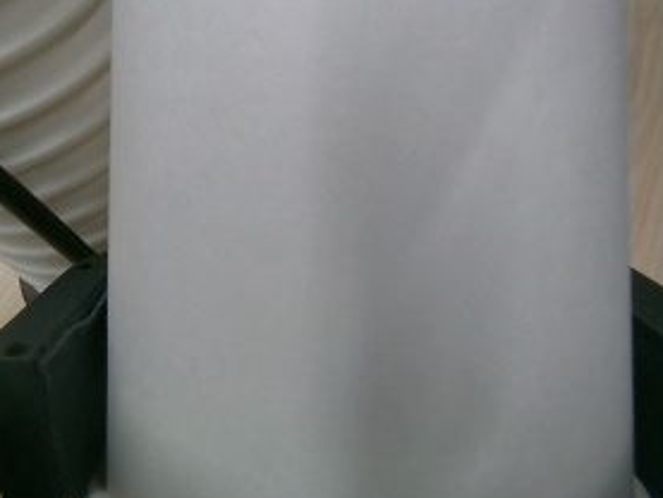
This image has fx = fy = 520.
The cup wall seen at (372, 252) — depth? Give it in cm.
5.5 centimetres
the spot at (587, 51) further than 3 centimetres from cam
yes
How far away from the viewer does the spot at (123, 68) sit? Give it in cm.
6.2 centimetres
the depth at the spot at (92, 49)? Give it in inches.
4.5 inches
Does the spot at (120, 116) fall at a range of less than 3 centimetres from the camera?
no
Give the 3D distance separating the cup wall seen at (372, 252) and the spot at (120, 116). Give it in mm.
36 millimetres
